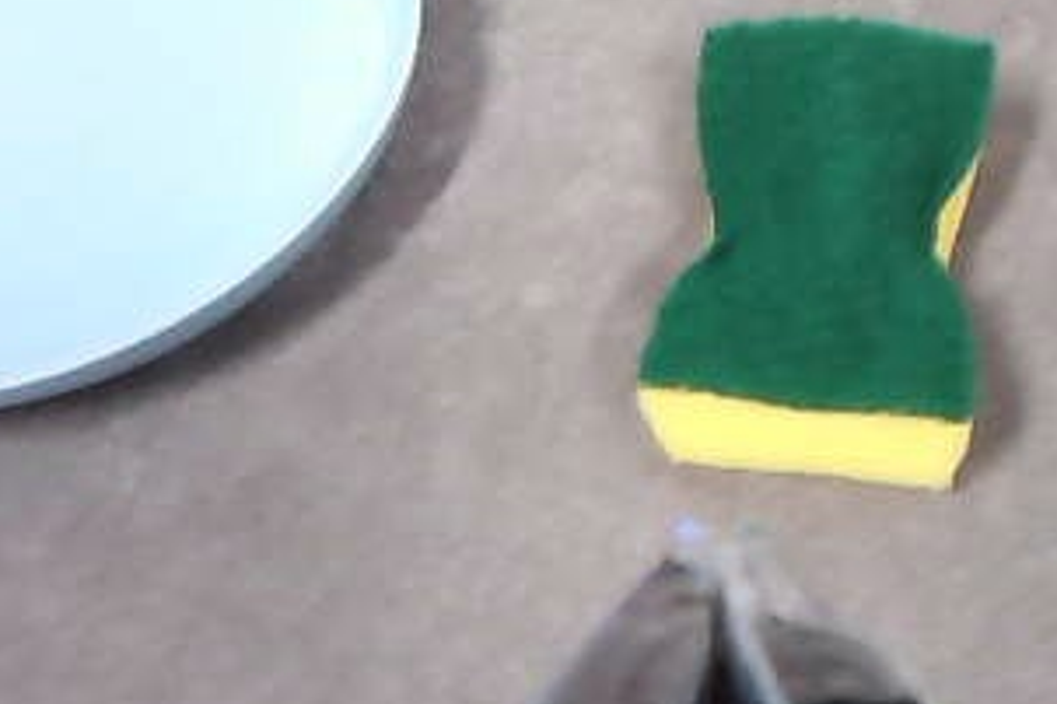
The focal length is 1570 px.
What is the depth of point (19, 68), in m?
0.407
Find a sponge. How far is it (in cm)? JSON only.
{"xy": [813, 341], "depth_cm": 31.4}
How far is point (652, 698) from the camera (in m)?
0.101
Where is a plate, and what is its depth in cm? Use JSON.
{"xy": [5, 103], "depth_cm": 40.1}
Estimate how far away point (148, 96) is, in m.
0.399
